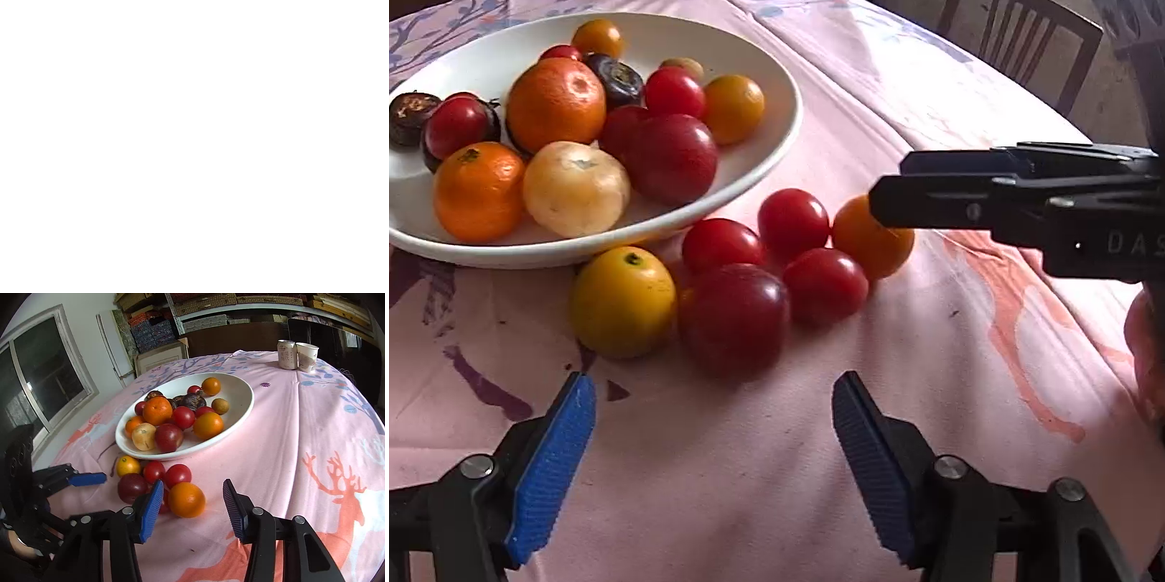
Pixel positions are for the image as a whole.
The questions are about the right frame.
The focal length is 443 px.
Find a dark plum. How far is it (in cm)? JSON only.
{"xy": [735, 318], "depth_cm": 13.2}
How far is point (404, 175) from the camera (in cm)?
19.9
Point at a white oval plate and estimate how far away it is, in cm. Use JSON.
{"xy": [777, 143], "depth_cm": 19.8}
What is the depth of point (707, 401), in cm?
14.6
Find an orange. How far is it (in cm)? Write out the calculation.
Location: (871, 235)
Edges: (840, 207), (901, 266)
Apparent size = √((901 - 840)² + (266 - 207)²) = 85 px
Actual size ≈ 3.4 cm
Distance = focal length · actual size / apparent size = 443 · 3.4 / 85 = 17.7 cm
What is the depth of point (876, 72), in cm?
33.2
